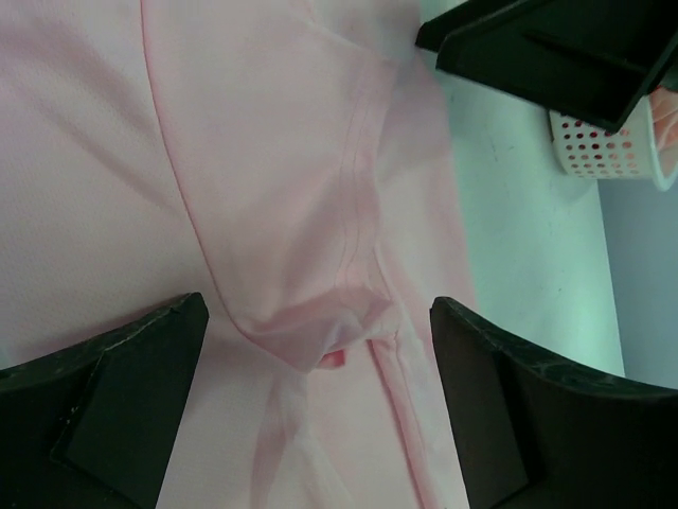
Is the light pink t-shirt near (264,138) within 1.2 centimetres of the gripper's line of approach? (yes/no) no
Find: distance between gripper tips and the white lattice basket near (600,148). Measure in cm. about 37.2 centimetres
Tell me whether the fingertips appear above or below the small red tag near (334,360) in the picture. above
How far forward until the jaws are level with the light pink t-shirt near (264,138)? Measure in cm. about 7.4 centimetres
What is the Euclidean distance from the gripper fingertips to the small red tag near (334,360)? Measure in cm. about 6.8 centimetres
